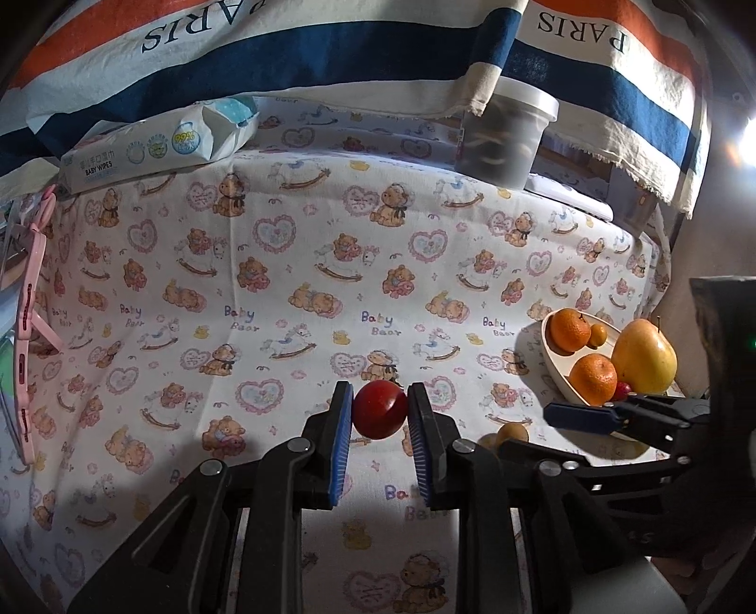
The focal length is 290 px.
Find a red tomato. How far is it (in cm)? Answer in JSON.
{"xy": [379, 408], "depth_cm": 11.2}
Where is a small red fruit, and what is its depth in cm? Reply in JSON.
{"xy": [620, 393], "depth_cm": 20.0}
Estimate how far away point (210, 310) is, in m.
0.247
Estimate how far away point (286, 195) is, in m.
0.208
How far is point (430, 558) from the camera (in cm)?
11.5
